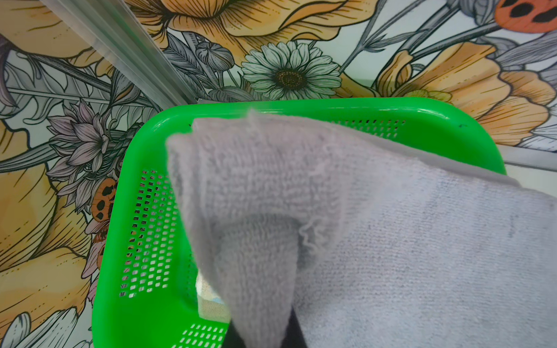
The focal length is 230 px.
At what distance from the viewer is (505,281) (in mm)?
149

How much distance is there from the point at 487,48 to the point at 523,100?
3.67 inches

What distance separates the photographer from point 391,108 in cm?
23.0

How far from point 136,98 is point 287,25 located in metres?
0.226

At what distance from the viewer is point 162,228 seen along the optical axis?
284mm

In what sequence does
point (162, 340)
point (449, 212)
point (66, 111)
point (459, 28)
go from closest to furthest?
1. point (449, 212)
2. point (459, 28)
3. point (66, 111)
4. point (162, 340)

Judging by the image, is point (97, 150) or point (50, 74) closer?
point (50, 74)

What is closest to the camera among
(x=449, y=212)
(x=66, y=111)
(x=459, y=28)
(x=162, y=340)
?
(x=449, y=212)

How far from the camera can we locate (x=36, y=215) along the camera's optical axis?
20.8 centimetres

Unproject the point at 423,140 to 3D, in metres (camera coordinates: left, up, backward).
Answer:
(-0.154, 0.034, -0.251)

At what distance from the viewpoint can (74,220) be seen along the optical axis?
0.809 ft

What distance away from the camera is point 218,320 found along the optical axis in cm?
27.1

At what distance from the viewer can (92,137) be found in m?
0.249

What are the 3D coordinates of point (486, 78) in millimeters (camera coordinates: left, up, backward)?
(-202, 87, -231)

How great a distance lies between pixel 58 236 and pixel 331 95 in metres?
0.358

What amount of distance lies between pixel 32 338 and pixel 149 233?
145 millimetres

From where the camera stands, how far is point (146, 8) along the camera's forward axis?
22.3cm

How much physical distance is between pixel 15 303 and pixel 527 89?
1.754ft

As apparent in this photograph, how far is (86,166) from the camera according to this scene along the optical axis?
249 mm

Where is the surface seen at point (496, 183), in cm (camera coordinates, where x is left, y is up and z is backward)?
(-13.1, -0.5, -14.6)

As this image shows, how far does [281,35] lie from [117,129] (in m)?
0.234

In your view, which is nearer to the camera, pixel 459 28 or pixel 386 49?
pixel 459 28

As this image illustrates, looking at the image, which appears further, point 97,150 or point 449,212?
point 97,150
